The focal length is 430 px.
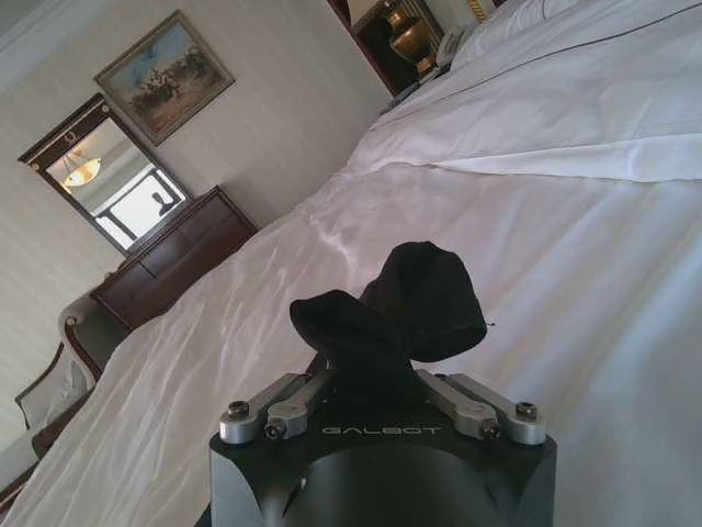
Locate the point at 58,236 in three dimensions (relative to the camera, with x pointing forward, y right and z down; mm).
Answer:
(3249, -2189, -234)

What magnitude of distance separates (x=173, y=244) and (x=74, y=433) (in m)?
2.164

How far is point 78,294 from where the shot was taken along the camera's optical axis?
3367 millimetres

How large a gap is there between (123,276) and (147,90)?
4.586ft

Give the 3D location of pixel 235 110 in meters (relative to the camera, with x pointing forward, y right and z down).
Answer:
(3.361, -0.870, -1.231)

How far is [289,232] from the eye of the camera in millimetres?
1321

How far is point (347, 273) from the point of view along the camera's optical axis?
0.676 metres

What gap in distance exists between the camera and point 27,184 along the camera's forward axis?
313.6 centimetres

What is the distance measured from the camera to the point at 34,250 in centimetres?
323.4

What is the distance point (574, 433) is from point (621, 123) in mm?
278

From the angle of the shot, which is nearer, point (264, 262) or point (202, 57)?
point (264, 262)

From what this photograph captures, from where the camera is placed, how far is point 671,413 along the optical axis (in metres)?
0.220

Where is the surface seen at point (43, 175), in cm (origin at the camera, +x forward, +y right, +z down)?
(310.5, -220.6, -67.2)

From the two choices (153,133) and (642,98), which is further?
(153,133)

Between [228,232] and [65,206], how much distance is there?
1306 millimetres

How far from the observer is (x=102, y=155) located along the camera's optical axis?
318.6 centimetres

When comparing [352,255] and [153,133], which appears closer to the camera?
[352,255]

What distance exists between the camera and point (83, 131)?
3108 mm

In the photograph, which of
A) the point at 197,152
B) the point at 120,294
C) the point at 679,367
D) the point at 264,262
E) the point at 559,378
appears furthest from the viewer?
the point at 197,152

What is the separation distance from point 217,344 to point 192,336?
0.181 m

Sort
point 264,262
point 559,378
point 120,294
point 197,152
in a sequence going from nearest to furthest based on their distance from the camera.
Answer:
point 559,378 → point 264,262 → point 120,294 → point 197,152

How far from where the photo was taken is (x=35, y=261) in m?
3.251

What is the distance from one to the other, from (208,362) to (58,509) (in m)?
0.316
